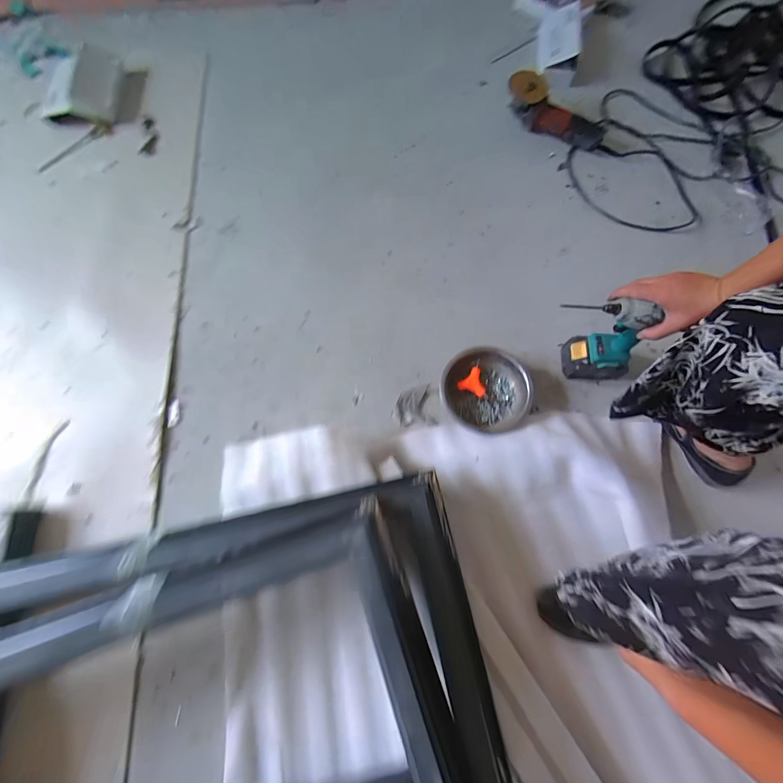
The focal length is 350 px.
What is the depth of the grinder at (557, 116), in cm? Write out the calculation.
Endpoints: (509, 77), (593, 150)
Real size ≈ 29.0 cm
Apparent size = √((593 - 509)² + (150 - 77)²) = 111 px
Distance = focal length · real size / apparent size = 350 · 29.0 / 111 = 91.4 cm
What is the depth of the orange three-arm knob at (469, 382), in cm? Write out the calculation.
Endpoints: (477, 366), (477, 397)
Real size ≈ 6.8 cm
Apparent size = 397 - 366 = 31 px
Distance = focal length · real size / apparent size = 350 · 6.8 / 31 = 76.8 cm
